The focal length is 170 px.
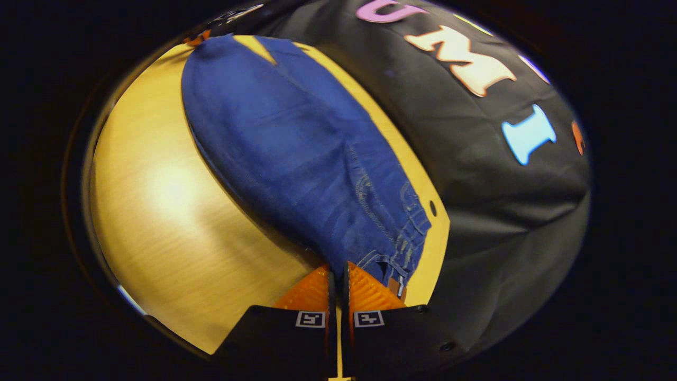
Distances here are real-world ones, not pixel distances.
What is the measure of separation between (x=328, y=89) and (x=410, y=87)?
29.8 cm

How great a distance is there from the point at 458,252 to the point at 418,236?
0.563m

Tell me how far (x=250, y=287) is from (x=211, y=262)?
4.1 centimetres

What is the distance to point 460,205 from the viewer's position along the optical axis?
548mm

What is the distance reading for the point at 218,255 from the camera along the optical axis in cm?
10.4

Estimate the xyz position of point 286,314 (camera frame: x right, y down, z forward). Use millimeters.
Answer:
(-28, 72, 65)

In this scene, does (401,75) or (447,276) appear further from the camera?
(447,276)

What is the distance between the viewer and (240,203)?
136 mm

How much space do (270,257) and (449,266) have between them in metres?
0.790

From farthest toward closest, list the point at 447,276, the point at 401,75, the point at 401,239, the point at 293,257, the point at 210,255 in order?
the point at 447,276
the point at 401,75
the point at 401,239
the point at 293,257
the point at 210,255

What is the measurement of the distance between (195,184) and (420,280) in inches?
15.27

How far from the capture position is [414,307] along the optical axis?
6.6cm

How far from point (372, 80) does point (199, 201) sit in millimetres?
656

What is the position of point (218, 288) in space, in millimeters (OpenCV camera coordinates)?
(-98, 86, 90)

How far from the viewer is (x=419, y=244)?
0.299m

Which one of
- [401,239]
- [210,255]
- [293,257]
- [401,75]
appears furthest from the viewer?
[401,75]

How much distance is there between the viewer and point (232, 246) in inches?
4.55

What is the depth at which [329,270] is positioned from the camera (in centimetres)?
13.3

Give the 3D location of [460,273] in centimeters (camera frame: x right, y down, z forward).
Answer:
(52.3, 38.6, 51.5)

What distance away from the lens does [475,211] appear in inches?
20.39

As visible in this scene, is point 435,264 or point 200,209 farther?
point 435,264

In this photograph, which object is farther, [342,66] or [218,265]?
[342,66]

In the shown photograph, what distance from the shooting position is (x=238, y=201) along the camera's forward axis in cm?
13.5
